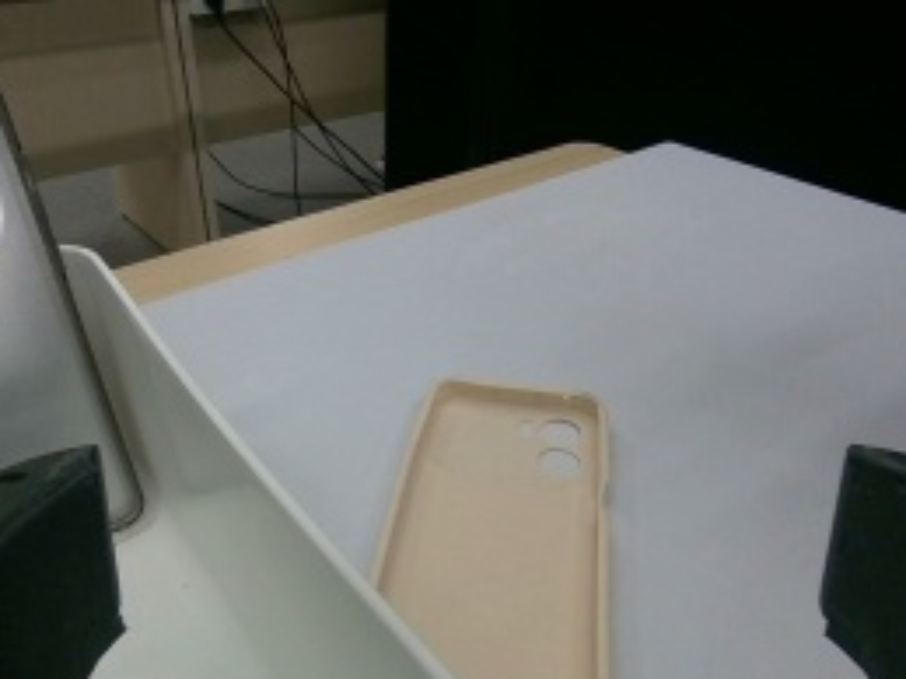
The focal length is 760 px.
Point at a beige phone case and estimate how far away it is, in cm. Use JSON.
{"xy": [487, 572], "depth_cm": 28.4}
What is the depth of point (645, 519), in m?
0.309
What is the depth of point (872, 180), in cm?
105.8
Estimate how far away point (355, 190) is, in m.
2.193
